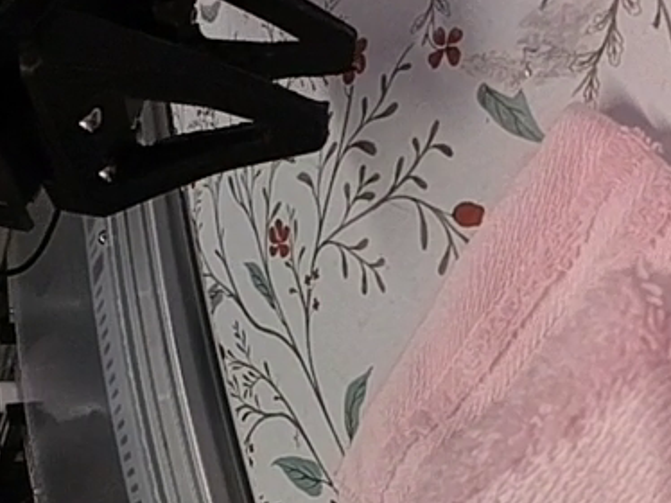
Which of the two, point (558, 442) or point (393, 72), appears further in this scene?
point (393, 72)

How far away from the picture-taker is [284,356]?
0.788ft

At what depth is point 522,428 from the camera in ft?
0.260

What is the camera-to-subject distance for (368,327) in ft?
0.663

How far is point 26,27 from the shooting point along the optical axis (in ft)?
0.437

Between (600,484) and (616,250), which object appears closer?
(600,484)

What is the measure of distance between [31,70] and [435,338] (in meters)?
0.130

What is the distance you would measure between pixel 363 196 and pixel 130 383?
0.787 ft

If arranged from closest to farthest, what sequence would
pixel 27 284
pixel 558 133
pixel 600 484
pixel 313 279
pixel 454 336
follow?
pixel 600 484, pixel 558 133, pixel 454 336, pixel 313 279, pixel 27 284

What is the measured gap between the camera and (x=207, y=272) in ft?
0.970

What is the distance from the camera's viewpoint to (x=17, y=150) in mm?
150

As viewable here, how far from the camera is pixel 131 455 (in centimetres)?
37.4

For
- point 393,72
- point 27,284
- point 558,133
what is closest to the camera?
point 558,133

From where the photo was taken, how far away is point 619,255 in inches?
4.87

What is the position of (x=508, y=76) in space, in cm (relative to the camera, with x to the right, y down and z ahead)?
(4.8, -5.0, 16.3)

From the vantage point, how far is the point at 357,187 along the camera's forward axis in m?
0.210

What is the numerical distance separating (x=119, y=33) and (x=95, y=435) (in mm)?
382

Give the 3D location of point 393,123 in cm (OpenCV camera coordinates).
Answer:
(1.9, -4.2, 19.8)

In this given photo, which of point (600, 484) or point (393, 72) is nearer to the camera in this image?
point (600, 484)

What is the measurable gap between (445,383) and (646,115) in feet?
0.297

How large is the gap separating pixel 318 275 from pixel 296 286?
0.015 metres

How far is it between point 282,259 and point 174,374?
0.118 metres

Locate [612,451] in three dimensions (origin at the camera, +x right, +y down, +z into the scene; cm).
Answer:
(3.9, 2.8, 7.7)
